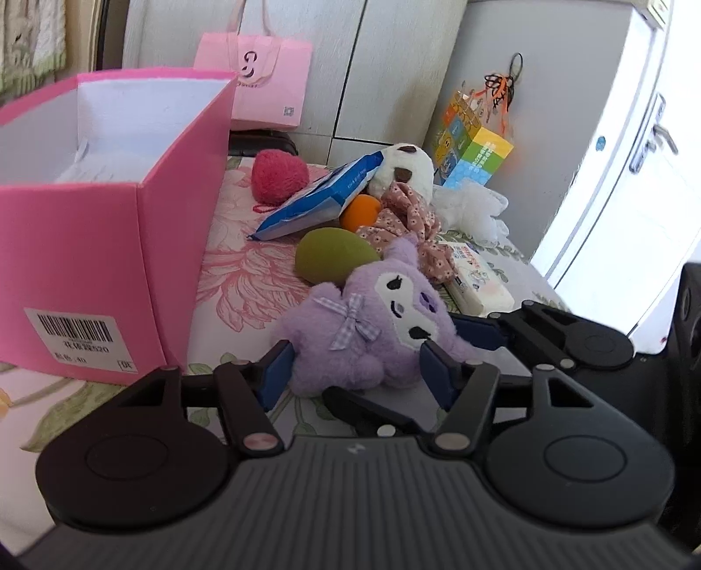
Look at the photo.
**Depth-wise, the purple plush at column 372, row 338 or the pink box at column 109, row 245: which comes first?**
the pink box

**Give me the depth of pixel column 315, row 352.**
about 14.9 cm

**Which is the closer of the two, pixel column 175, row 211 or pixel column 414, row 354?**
pixel column 175, row 211

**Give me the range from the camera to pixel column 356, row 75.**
about 88.8 cm

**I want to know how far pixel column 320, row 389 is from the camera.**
about 14.8 cm

